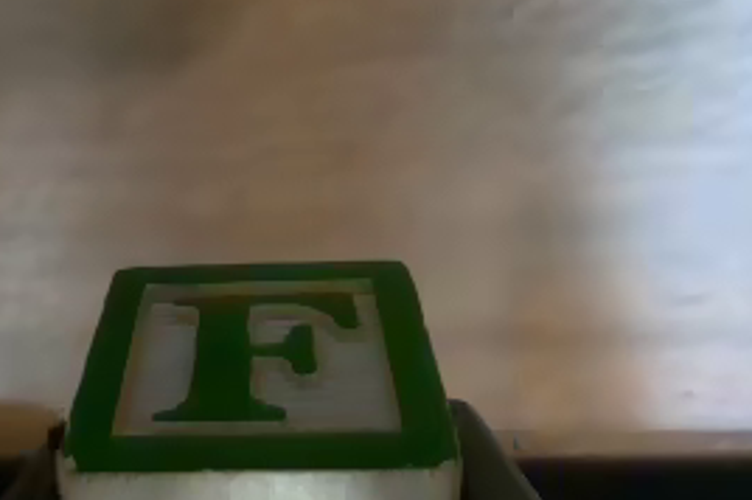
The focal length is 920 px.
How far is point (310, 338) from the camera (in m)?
0.082
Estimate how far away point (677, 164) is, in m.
0.120
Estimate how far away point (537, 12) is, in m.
0.100
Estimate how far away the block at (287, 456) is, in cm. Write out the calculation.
Real size ≈ 3.0 cm
Edge pixels: (60, 456), (455, 456)
Size in pixels = 455 − 60 = 395 px
Distance from the camera = focal length × real size / size in pixels = 920 × 3.0 / 395 = 7.0 cm
